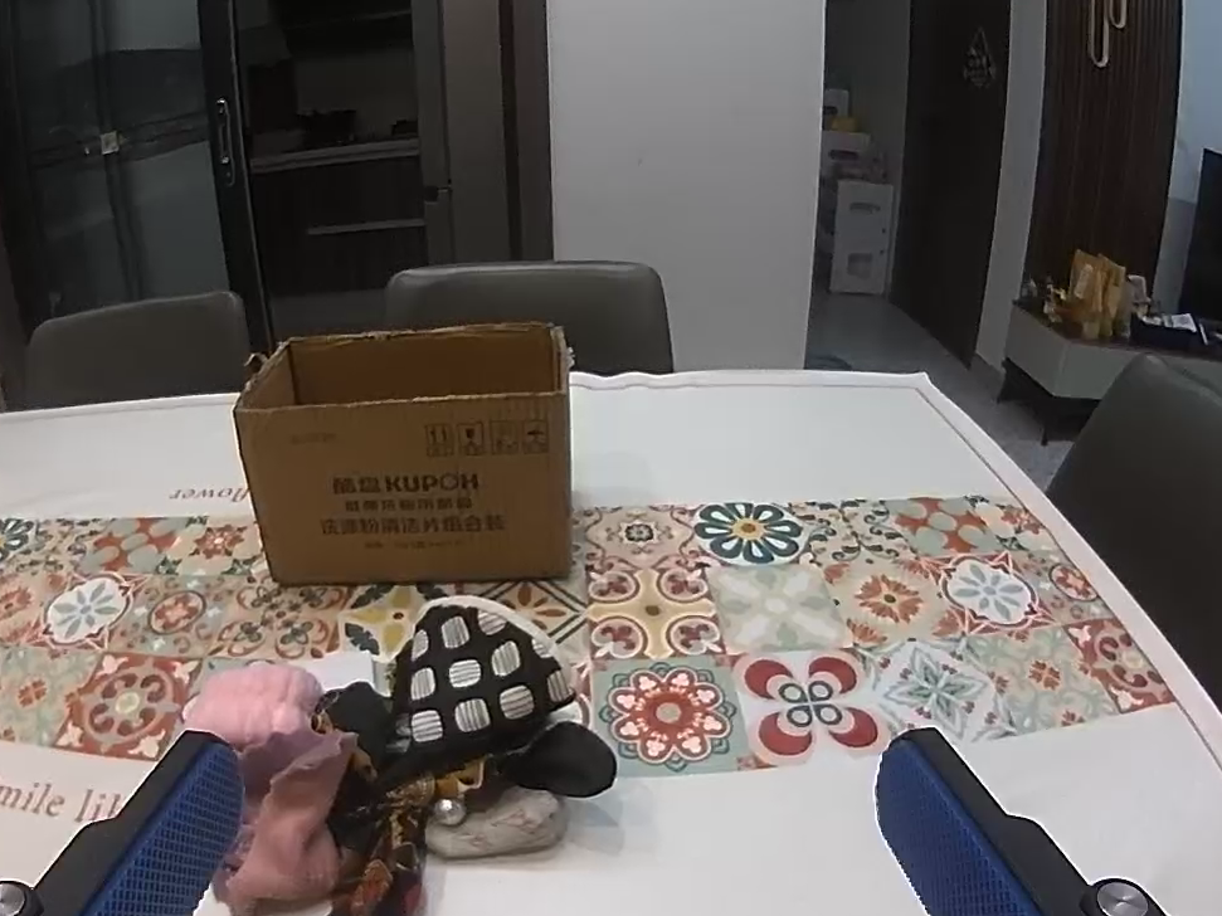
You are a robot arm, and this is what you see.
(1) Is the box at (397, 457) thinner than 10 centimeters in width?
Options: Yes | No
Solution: No
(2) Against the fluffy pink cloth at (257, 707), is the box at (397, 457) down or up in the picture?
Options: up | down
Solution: up
